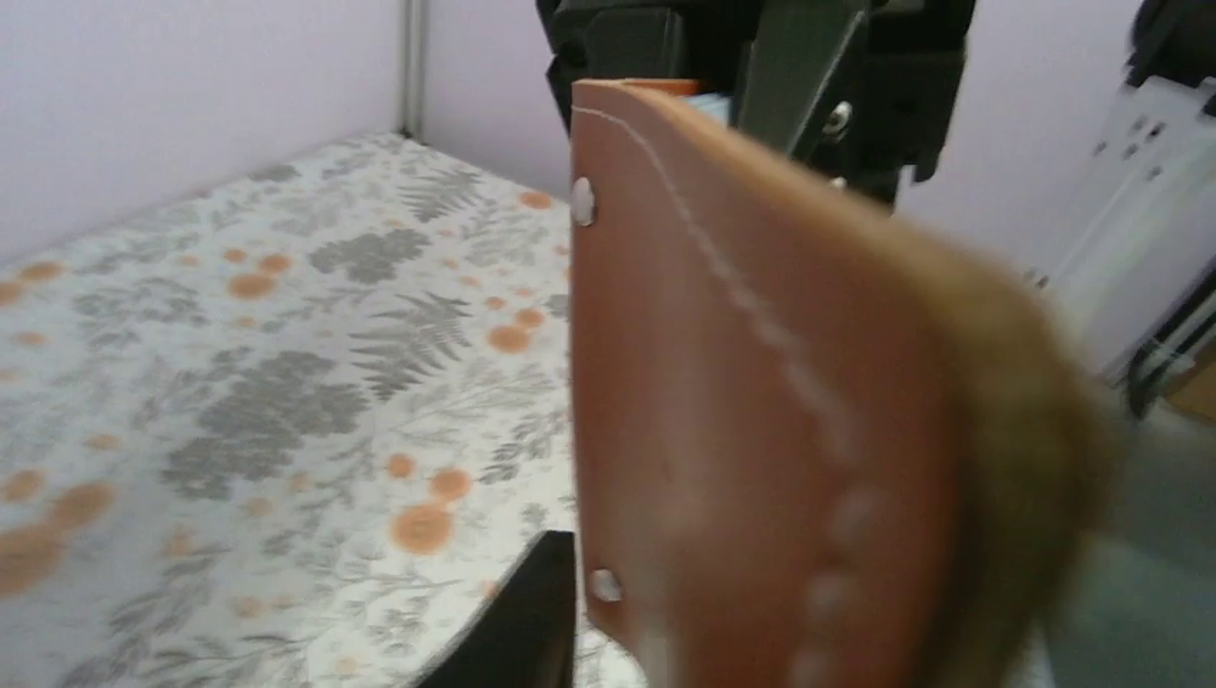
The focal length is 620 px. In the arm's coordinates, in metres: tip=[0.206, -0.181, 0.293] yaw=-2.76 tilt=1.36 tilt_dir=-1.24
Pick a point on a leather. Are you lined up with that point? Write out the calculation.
Leather: pixel (825, 380)
Spot straight below the gripper: (622, 566)
Error right in the picture ≈ 0.007 m
Error up in the picture ≈ -0.012 m (as if seen from straight overhead; perspective puts the point's pixel above the landing spot)
Picture right, in the arm's axes = (cos(yaw), sin(yaw)) = (cos(-2.76), sin(-2.76)) = (-0.928, -0.372)
Picture up, in the arm's axes = (-sin(yaw), cos(yaw)) = (0.372, -0.928)
Move = error right × picture right + error up × picture up = 0.007 × (-0.928, -0.372) + (-0.012) × (0.372, -0.928) = (-0.011, 0.009) m
Target = tip + move = (0.206, -0.181) + (-0.011, 0.009) = (0.195, -0.172) m
Distance to move = √((-0.011)² + 0.009²) = 0.014 m
Lined up (within 0.02 m)? 0.014 < 0.02, so yes
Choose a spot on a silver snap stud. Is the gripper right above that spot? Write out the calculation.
Silver snap stud: pixel (580, 197)
Spot straight below the gripper: (622, 566)
Error right in the picture ≈ -0.016 m
Error up in the picture ≈ 0.031 m
Picture right, in the arm's axes = (cos(yaw), sin(yaw)) = (cos(-2.76), sin(-2.76)) = (-0.928, -0.372)
Picture up, in the arm's axes = (-sin(yaw), cos(yaw)) = (0.372, -0.928)
Move = error right × picture right + error up × picture up = -0.016 × (-0.928, -0.372) + 0.031 × (0.372, -0.928) = (0.026, -0.023) m
Target = tip + move = (0.206, -0.181) + (0.026, -0.023) = (0.232, -0.204) m
Distance to move = √(0.026² + (-0.023)²) = 0.035 m
Lined up (within 0.02 m)? 0.035 ≥ 0.02, so no
